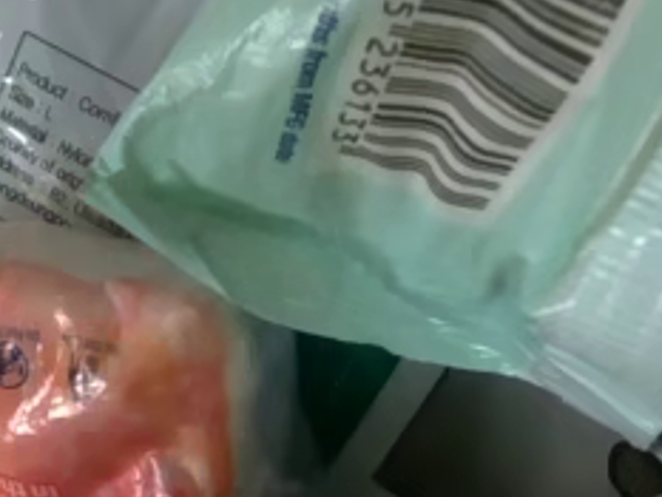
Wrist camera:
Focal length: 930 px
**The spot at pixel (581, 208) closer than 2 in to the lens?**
no

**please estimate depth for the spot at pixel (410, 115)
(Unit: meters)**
About 0.065 m.

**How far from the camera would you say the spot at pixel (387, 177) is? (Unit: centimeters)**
About 6.7 cm.

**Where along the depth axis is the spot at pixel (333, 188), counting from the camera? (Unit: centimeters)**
6.9 cm, roughly.

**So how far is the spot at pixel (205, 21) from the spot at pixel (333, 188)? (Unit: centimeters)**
The distance is about 1.6 cm.

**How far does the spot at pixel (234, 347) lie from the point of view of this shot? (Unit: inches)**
It's roughly 3.2 in from the lens.

